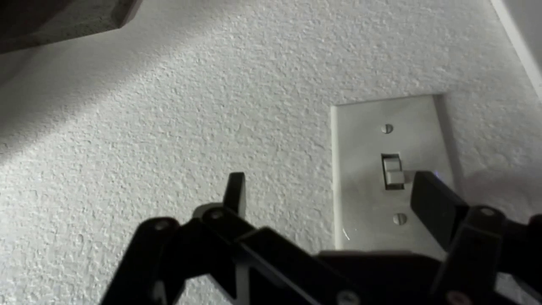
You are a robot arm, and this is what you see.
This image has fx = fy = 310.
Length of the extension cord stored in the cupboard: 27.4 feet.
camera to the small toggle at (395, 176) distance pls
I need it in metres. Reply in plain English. In this image, the depth of the small toggle at (395, 176) is roughly 0.168 meters.
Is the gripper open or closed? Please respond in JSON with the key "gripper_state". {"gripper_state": "open"}
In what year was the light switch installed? The photo cannot show when the light switch was installed.
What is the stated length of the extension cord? 27.4 feet.
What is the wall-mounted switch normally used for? Turning lights on and off.
